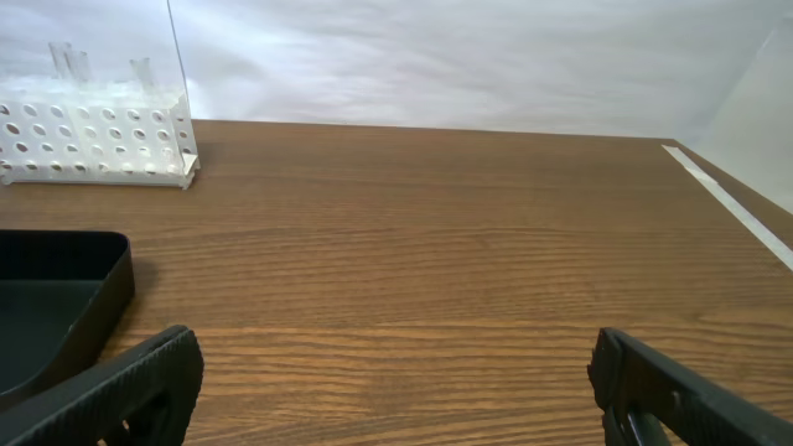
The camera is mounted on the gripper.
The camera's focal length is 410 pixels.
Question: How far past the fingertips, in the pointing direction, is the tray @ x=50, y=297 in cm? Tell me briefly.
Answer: Around 13.0 cm to go.

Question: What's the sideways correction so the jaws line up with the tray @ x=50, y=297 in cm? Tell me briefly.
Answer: 26.1 cm left or so.

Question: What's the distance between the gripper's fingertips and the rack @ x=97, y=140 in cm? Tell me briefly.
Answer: My estimate: 43.4 cm.

